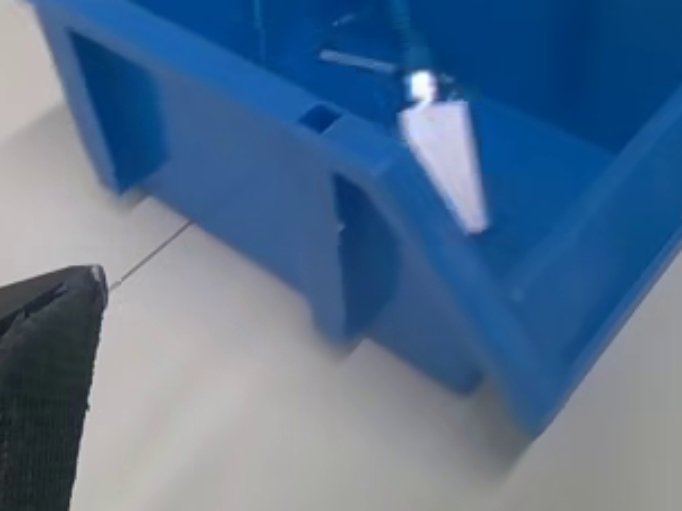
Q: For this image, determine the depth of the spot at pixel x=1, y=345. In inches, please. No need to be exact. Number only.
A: 3
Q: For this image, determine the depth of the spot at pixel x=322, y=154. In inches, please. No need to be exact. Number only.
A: 7
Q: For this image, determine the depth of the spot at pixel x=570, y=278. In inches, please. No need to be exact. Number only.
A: 7
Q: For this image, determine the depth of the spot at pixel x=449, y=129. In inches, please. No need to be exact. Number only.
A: 10
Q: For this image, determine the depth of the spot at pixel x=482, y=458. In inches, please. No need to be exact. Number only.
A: 8
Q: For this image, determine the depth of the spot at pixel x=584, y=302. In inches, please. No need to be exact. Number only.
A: 8
